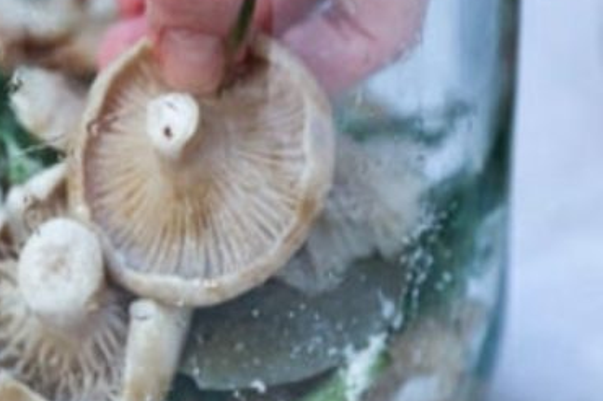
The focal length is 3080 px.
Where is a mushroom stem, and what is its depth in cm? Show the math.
Pixel: (61, 273)
Opposite edges: (61, 217), (61, 328)
Span in the image = 328 − 217 = 111 px
Real span ≈ 1.7 cm
Distance from the camera = focal length × real span ÷ span in the image = 3080 × 1.7 ÷ 111 = 47.2 cm
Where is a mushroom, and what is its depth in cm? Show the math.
Pixel: (202, 175)
Opposite edges: (92, 224), (330, 113)
Span in the image = √((330 − 92)² + (224 − 113)²) = 263 px
Real span ≈ 4.0 cm
Distance from the camera = focal length × real span ÷ span in the image = 3080 × 4.0 ÷ 263 = 46.8 cm
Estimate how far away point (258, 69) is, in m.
0.465
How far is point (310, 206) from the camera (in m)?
0.468
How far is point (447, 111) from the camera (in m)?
0.497
